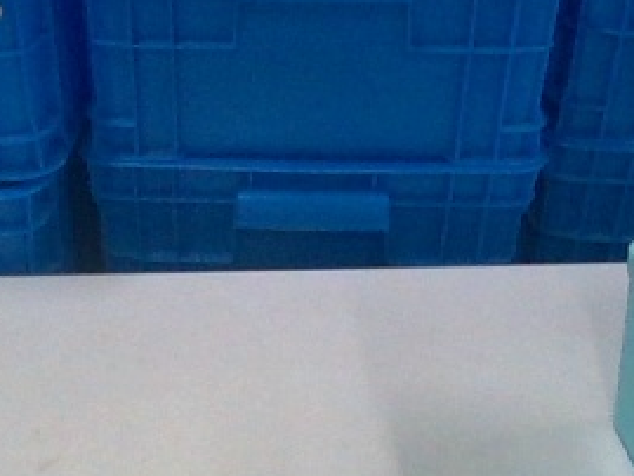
Question: depth of the spot at [78, 288]
A. 0.140 metres
B. 0.579 metres
C. 0.285 metres
D. 0.069 metres
Answer: B. 0.579 metres

Question: If I drew a straight line from the spot at [522, 114] to the spot at [453, 64], how long would it be?
A. 0.018 metres
B. 0.109 metres
C. 0.033 metres
D. 0.060 metres
Answer: D. 0.060 metres

Question: Tell me the distance from the viewpoint to the spot at [241, 255].
A. 0.930 metres
B. 0.658 metres
C. 0.465 metres
D. 0.329 metres
Answer: B. 0.658 metres

Question: Work out how far the spot at [137, 93] is from the camera's viewpoint.
A. 1.279 metres
B. 0.604 metres
Answer: B. 0.604 metres

Question: Estimate the camera's range to the spot at [453, 64].
A. 0.604 metres
B. 1.266 metres
Answer: A. 0.604 metres

Question: What's the distance to the spot at [522, 114] from the camera position?
A. 1.020 metres
B. 0.627 metres
C. 1.660 metres
Answer: B. 0.627 metres

Question: From the camera, how far is the spot at [88, 60]?
A. 2.207 metres
B. 0.639 metres
C. 1.188 metres
D. 4.103 metres
Answer: B. 0.639 metres

